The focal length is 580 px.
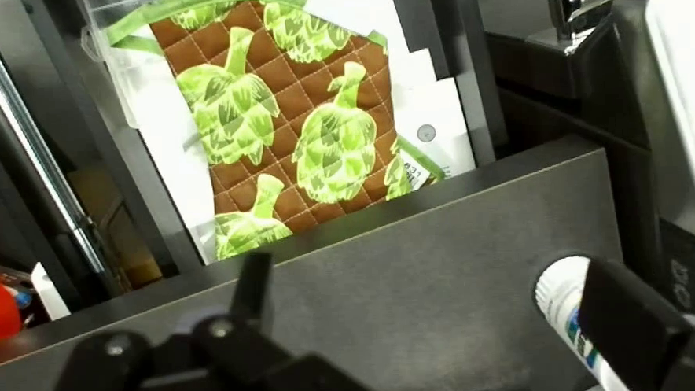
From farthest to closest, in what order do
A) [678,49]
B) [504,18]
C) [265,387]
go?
[504,18] > [678,49] > [265,387]

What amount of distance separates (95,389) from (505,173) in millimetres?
314

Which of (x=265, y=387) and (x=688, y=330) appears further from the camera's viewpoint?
(x=688, y=330)

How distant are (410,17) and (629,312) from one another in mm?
353

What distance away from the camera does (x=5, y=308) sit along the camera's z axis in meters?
0.443

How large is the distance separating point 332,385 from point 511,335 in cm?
33.4

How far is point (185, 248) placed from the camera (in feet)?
1.407

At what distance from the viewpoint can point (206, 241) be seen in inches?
16.91

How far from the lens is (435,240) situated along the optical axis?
0.364m

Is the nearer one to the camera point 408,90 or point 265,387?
point 265,387

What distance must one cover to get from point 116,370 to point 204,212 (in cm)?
33.7

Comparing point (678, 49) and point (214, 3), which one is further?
point (214, 3)

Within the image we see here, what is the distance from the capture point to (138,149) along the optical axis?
410 millimetres

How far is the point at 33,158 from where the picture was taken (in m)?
0.424

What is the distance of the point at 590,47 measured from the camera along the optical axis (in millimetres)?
361

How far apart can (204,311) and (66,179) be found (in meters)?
0.182

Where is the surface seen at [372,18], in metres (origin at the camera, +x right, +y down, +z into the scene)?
(0.015, -0.111, 0.367)

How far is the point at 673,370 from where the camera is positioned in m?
0.098

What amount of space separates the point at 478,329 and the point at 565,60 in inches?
7.63

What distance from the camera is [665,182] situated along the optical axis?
1.073 ft

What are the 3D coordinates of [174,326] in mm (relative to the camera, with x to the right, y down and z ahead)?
(-109, 83, 358)

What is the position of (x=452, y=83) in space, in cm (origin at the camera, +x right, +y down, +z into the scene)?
(8.1, -8.7, 45.7)

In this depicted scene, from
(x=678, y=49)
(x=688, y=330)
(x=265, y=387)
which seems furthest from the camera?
(x=678, y=49)
